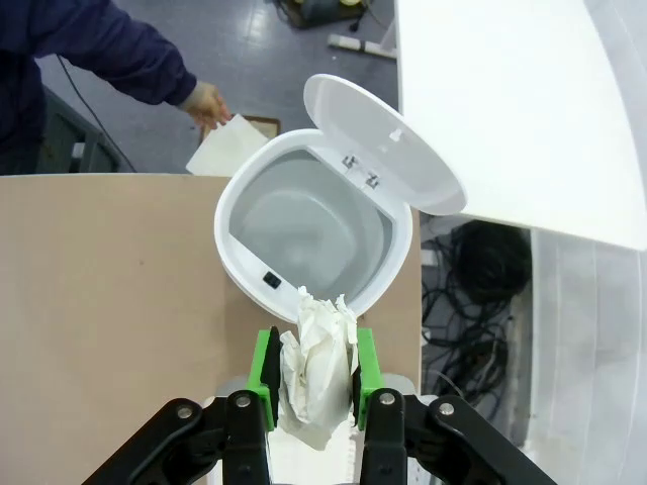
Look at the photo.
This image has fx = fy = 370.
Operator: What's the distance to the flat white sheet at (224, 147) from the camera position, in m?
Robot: Approximately 1.077 metres.
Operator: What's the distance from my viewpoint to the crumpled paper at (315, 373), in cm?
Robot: I'd estimate 12.3 centimetres.
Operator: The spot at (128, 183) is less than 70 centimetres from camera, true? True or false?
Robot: true
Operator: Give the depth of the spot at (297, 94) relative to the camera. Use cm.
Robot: Roughly 134.7 centimetres.
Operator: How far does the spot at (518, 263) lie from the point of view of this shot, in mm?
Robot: 1368 millimetres, roughly.
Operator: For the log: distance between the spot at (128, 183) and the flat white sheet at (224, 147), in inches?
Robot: That's roughly 30.5 inches.
